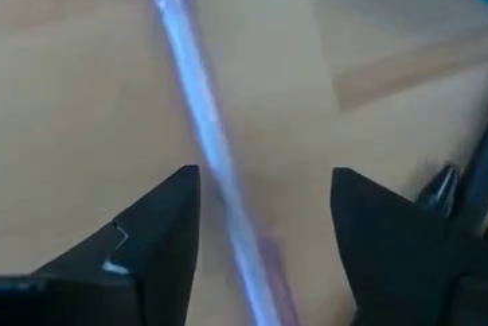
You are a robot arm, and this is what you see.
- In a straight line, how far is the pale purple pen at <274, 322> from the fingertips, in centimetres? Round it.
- 4 centimetres.
